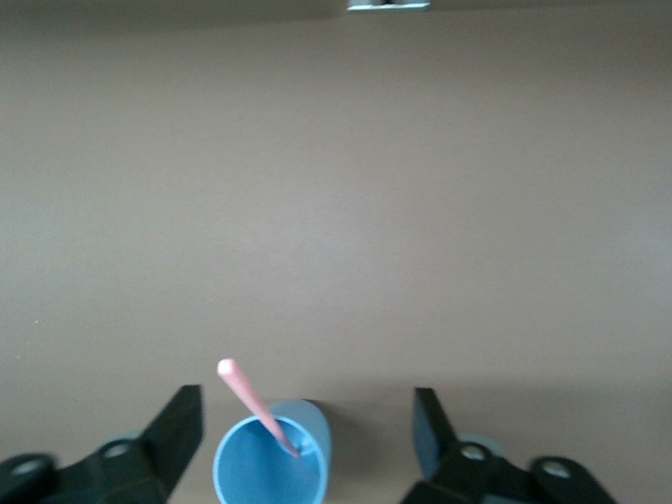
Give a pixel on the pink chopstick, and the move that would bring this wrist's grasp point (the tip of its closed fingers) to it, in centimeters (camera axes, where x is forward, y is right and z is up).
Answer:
(255, 403), offset (4.7, -3.2, -1.8)

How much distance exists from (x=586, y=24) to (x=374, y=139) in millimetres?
235

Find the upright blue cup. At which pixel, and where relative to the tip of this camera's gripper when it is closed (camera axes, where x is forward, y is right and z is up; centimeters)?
(273, 457), offset (18.1, -4.5, -11.4)

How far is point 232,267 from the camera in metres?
0.402

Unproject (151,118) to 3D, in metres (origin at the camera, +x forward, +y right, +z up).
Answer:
(0.429, -0.199, 0.144)

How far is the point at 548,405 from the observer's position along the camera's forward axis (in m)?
0.360

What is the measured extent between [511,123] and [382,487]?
0.362 meters

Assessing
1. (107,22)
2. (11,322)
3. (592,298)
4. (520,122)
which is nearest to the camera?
(592,298)

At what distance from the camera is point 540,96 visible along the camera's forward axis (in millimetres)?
391

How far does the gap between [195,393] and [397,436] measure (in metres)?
0.273

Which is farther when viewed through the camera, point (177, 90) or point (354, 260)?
point (177, 90)

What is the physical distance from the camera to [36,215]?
430 millimetres

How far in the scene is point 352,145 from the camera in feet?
1.326

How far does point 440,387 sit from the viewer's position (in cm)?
37.0

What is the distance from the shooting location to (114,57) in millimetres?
442

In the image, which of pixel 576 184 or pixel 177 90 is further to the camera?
pixel 177 90

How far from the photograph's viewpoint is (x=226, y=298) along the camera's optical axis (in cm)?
39.9

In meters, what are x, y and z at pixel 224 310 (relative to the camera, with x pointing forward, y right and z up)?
(0.398, -0.112, -0.055)

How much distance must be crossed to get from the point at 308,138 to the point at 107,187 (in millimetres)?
218
